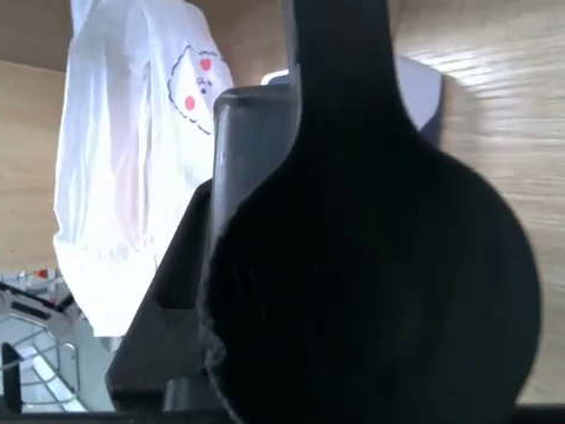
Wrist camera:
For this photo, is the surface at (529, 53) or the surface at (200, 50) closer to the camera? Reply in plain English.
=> The surface at (529, 53) is closer to the camera.
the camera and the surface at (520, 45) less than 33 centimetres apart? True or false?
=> True.
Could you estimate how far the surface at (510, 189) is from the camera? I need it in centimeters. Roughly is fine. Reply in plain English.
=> 22 centimetres or so.
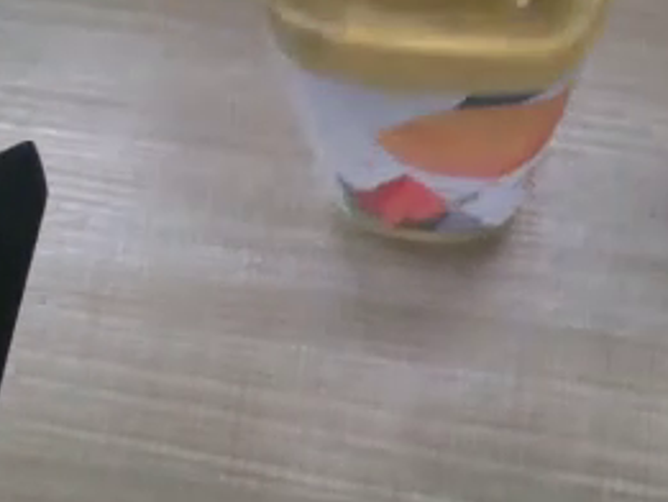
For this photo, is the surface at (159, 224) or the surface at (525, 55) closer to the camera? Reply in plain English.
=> The surface at (525, 55) is closer to the camera.
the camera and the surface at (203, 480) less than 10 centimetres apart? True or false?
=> False.
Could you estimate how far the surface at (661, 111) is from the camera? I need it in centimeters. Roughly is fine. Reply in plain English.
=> 27 centimetres or so.
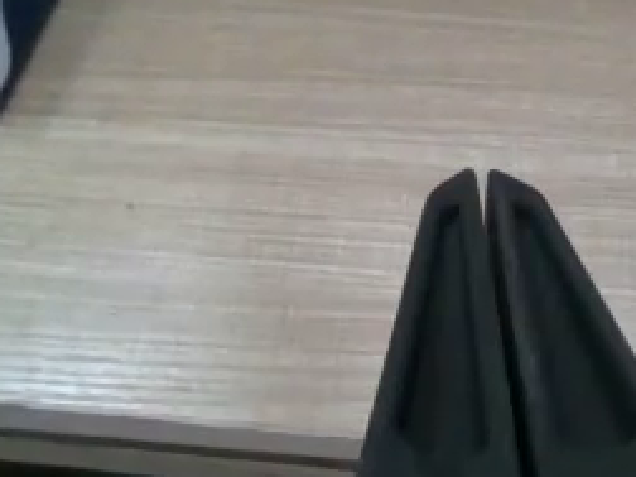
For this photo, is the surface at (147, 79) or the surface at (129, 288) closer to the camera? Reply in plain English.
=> The surface at (129, 288) is closer to the camera.
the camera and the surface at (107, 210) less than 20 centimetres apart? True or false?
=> False.
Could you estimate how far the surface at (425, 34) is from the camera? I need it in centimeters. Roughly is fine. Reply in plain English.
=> 40 centimetres or so.
